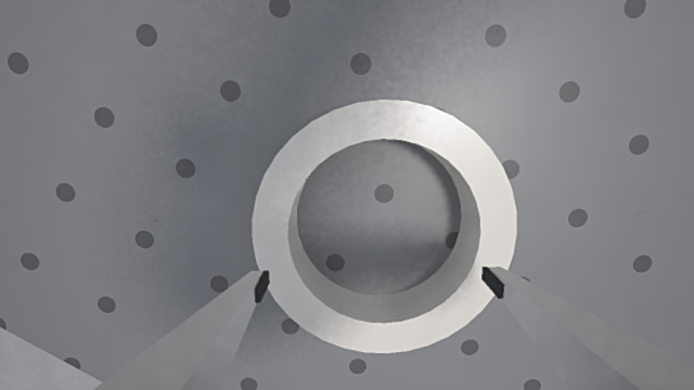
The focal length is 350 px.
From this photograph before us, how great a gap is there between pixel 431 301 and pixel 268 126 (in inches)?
4.08

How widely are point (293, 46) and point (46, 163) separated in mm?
123

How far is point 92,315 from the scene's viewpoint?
170mm

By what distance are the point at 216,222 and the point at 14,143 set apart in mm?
94

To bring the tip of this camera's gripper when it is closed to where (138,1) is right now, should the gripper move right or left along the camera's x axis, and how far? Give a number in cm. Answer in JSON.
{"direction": "left", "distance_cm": 9.6}

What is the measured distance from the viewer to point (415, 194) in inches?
6.20

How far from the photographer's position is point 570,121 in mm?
151

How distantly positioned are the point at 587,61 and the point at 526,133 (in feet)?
0.123

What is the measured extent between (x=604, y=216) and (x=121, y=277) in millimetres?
229

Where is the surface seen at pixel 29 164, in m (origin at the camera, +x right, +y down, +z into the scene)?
(-0.143, -0.014, 0.155)

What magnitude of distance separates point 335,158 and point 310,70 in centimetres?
3.9

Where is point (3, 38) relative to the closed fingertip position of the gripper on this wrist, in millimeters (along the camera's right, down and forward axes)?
(-154, -94, 20)

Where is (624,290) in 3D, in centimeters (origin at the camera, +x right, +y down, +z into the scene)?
(13.3, 4.6, 16.7)

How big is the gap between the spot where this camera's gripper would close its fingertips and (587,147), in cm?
11.2

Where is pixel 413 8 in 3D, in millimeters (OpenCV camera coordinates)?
(27, -77, 142)

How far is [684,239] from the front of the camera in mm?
161

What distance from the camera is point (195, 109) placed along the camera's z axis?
5.92 inches

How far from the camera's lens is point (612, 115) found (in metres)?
0.150

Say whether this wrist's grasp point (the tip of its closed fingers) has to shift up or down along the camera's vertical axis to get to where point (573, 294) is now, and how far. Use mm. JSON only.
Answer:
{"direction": "down", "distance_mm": 19}

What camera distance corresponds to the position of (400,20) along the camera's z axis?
14.3 centimetres

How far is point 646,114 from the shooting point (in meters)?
0.150

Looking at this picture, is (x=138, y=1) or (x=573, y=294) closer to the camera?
(x=138, y=1)

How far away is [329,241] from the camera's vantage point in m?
0.162
